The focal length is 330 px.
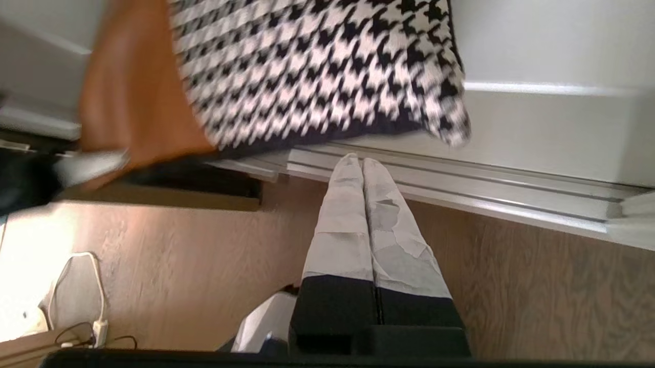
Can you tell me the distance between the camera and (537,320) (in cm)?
67.6

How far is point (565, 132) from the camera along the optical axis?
1.978 feet

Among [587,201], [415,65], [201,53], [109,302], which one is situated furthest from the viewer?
[109,302]

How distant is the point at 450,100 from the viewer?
0.213 meters

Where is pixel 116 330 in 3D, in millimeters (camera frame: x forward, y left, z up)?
(1471, 967, -662)

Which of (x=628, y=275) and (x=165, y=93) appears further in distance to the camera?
(x=628, y=275)

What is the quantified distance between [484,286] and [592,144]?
1.172 ft

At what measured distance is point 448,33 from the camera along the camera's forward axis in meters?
0.228

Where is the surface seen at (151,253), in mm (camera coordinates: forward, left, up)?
(1377, 752, -289)

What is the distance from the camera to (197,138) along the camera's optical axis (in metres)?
0.326

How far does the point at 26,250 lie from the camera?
190.2cm

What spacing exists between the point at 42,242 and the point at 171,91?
7.090 ft

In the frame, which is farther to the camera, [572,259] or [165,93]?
[572,259]

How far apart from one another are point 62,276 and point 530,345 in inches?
82.63

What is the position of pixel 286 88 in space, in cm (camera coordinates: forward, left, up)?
(27.1, 3.6, 8.0)

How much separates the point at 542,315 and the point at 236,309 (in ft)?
3.006

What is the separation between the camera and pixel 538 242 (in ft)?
2.255

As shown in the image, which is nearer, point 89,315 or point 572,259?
point 572,259

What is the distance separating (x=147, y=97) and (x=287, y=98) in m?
0.171

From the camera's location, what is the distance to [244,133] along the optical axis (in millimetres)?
300

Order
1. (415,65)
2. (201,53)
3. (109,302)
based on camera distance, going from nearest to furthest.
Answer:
(415,65), (201,53), (109,302)

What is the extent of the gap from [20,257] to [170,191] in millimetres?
1865

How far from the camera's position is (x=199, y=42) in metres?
0.293
